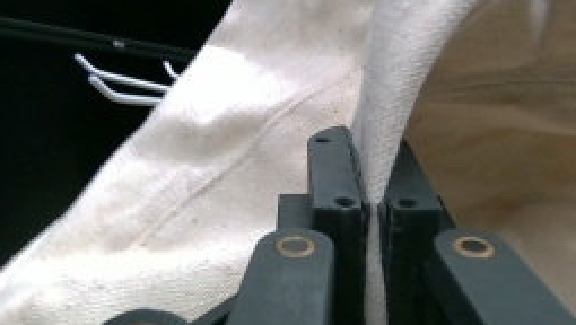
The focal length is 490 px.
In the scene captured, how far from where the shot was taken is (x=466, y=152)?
16.8cm

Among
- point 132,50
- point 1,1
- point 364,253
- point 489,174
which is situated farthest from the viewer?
point 132,50

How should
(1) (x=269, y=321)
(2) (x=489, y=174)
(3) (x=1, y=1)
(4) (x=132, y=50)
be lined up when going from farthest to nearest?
1. (4) (x=132, y=50)
2. (3) (x=1, y=1)
3. (2) (x=489, y=174)
4. (1) (x=269, y=321)

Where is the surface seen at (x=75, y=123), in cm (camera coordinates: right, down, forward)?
(-49.7, -9.4, 117.0)

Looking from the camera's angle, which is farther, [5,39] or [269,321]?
[5,39]

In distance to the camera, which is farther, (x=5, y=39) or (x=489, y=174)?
(x=5, y=39)

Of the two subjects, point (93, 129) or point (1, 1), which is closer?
point (1, 1)

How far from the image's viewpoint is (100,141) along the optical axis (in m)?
1.22

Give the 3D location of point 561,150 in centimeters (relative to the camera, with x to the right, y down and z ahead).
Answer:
(9.4, -0.4, 16.3)

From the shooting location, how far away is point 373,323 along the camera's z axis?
0.272 ft

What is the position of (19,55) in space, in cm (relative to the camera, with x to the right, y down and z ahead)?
(-57.4, -23.0, 106.2)

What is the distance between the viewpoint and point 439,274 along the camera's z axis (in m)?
0.07

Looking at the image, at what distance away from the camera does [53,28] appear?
1.08 metres

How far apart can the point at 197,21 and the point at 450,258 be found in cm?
130.2

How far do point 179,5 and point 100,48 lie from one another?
0.23 m

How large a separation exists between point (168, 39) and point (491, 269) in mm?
1275

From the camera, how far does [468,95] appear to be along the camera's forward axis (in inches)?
6.15

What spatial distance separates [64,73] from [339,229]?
118.6 centimetres

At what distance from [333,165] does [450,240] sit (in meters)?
0.03

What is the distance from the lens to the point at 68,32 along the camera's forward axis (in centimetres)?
110.4

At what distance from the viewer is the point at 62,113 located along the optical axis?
114.6 centimetres

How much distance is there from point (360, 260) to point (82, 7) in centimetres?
119.3

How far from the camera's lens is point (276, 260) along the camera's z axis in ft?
0.23
